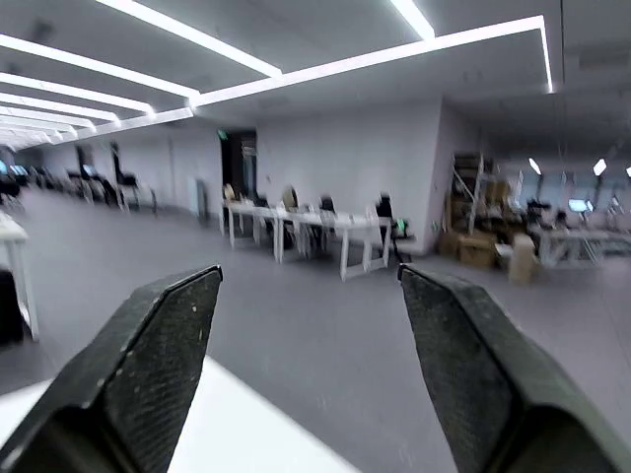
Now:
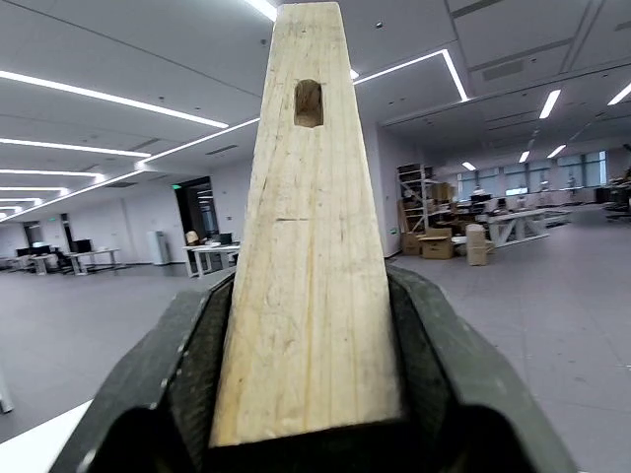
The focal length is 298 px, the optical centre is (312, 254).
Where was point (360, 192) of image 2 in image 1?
moved
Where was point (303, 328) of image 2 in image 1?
out of view
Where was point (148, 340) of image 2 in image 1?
on the gripper
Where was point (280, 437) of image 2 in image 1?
out of view
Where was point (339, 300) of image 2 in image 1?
moved
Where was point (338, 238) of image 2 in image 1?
moved
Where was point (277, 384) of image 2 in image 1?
out of view
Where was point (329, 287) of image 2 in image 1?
moved
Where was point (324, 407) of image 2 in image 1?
out of view
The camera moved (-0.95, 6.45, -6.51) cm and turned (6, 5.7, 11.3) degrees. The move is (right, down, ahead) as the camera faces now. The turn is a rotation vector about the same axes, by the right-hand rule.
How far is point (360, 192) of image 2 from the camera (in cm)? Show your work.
Same point in image 1: it moved, so can't triangulate
Depth ≈ 9.6 cm
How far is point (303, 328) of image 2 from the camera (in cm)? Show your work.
Same point in image 1: out of view, so can't triangulate
Depth ≈ 7.5 cm
